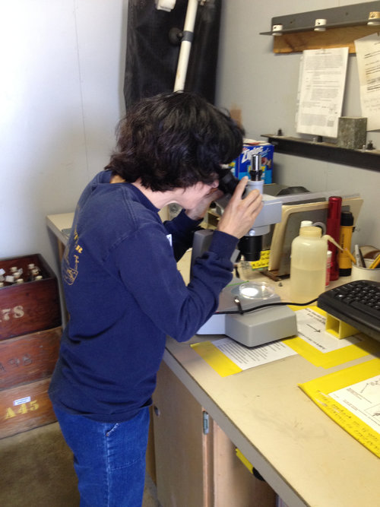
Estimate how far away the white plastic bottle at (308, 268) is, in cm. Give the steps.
Edge pixels: (309, 225), (307, 301)
Physical size ≈ 21.6 cm
Size in the image = √((309 - 307)² + (301 - 225)²) = 76 px
Focal length ≈ 450 px
Depth = focal length × physical size / size in the image = 450 × 21.6 / 76 = 127.9 cm
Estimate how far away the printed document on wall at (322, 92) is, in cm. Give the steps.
Edge pixels: (325, 48), (315, 136)
Physical size ≈ 32.9 cm
Size in the image = √((325 - 315)² + (136 - 48)²) = 89 px
Depth = focal length × physical size / size in the image = 450 × 32.9 / 89 = 166.3 cm
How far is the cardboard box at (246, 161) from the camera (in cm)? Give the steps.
Edge pixels: (265, 141), (265, 184)
Physical size ≈ 17.6 cm
Size in the image = 184 - 141 = 43 px
Depth = focal length × physical size / size in the image = 450 × 17.6 / 43 = 184.2 cm
